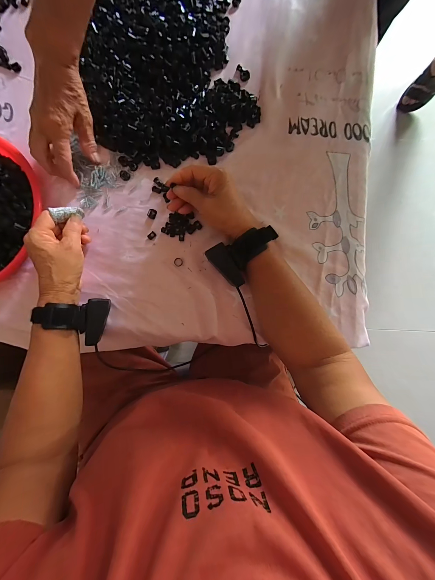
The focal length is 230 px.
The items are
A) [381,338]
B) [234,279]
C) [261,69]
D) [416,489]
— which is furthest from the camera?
[381,338]

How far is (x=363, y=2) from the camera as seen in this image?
0.384 metres

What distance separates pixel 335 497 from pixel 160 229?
37.9 cm

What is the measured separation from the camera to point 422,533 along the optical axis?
0.149 m

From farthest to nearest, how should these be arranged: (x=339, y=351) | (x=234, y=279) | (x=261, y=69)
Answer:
(x=261, y=69) → (x=234, y=279) → (x=339, y=351)

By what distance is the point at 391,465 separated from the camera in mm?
186

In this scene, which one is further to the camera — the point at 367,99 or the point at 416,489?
the point at 367,99

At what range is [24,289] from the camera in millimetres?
379

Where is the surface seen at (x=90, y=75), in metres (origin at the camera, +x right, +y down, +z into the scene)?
(-0.209, -0.353, 0.378)

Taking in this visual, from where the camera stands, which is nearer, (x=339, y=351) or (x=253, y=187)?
(x=339, y=351)

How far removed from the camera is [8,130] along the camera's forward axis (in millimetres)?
390

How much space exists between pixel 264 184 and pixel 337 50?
0.848ft

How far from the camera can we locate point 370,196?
1.009 meters

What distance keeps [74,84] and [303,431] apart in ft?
1.742

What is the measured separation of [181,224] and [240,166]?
138 mm

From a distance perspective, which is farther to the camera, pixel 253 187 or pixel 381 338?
pixel 381 338

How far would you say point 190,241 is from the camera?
0.377 m

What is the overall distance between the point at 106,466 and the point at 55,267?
248mm

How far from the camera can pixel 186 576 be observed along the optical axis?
0.145 metres

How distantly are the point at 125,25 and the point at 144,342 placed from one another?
525 millimetres

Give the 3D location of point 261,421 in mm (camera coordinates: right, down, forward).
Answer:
(53, 158, 276)

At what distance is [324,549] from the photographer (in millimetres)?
154

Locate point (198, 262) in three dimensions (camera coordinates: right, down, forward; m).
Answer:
(-0.030, -0.045, 0.373)
